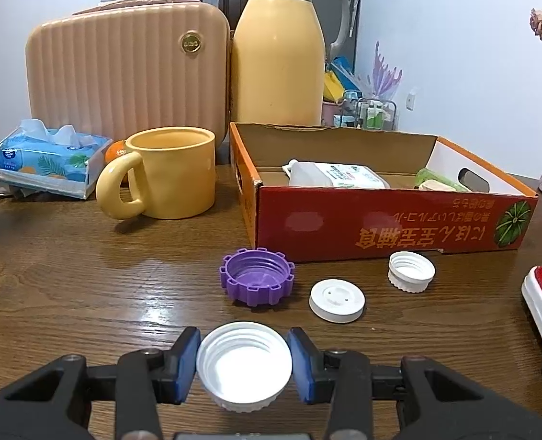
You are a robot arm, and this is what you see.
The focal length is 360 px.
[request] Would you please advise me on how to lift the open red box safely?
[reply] Support it from both sides and keep it level so that nothing inside tips out.
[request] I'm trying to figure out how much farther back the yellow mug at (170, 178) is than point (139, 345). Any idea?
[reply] About 5.1 in
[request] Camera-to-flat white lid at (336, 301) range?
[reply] About 9.9 in
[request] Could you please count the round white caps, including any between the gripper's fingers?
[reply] Three caps
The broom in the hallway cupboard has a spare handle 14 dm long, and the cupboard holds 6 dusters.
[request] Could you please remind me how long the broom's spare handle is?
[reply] 14 dm
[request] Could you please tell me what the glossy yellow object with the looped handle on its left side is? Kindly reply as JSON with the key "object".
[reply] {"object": "mug"}
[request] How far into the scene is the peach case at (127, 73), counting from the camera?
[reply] About 17.3 in
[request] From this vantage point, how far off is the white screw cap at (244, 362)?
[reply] About 5.2 in
